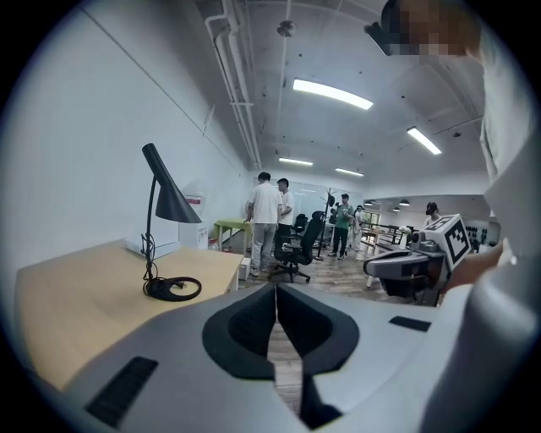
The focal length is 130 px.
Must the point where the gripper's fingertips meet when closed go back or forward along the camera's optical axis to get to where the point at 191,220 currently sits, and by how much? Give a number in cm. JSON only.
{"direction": "forward", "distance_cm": 26.5}

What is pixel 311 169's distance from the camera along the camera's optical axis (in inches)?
198.46

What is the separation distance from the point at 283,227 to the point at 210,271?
1.948 metres

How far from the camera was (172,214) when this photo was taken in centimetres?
32.6

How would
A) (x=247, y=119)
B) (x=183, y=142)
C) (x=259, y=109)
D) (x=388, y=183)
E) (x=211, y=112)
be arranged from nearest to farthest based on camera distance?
(x=183, y=142), (x=211, y=112), (x=247, y=119), (x=259, y=109), (x=388, y=183)

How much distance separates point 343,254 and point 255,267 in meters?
2.475

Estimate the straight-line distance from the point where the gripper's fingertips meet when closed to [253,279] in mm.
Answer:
1964

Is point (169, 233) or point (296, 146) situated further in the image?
point (296, 146)

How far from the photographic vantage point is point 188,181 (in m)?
1.555

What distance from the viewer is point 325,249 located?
382.9 centimetres

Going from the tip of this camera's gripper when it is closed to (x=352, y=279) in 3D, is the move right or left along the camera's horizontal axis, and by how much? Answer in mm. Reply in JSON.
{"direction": "right", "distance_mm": 1471}

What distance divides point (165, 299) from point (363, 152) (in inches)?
227.63

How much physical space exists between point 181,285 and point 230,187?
127.59 inches

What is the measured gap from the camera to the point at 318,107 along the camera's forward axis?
2.435 meters

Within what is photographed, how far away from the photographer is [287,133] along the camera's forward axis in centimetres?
379.7

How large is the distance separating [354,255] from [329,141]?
12.486 ft

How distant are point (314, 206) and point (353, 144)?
2.788m

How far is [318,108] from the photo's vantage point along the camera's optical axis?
246.3 centimetres

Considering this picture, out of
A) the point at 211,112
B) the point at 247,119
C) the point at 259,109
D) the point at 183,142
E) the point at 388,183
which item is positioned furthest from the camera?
the point at 388,183

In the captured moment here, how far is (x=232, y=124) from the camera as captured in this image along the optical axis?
2.708 m

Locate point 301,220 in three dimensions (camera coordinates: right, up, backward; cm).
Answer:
(114.2, -7.4, -490.6)

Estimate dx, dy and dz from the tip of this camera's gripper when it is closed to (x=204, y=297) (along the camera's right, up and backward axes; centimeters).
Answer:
(-25.8, -24.1, -29.0)

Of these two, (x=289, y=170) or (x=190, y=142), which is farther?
(x=289, y=170)

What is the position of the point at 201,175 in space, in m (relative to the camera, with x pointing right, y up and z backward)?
(-1.141, 0.697, -1.856)

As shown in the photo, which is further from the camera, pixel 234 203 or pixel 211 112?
pixel 234 203

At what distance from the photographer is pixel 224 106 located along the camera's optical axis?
6.702 feet

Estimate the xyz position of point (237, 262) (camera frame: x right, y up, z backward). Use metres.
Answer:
(-0.214, -0.270, -0.742)
